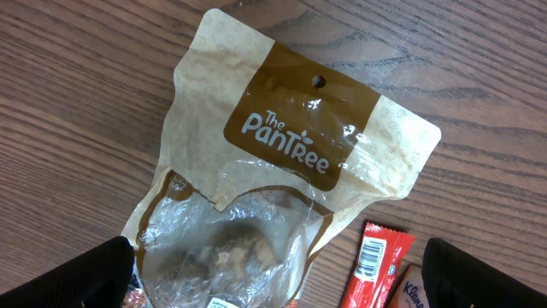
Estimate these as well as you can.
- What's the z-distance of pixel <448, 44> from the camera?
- around 16.0 centimetres
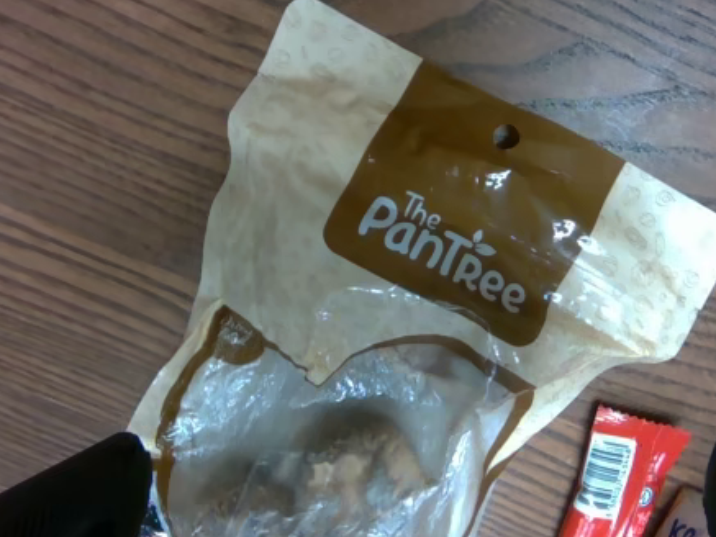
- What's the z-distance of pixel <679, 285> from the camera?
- around 15.1 centimetres
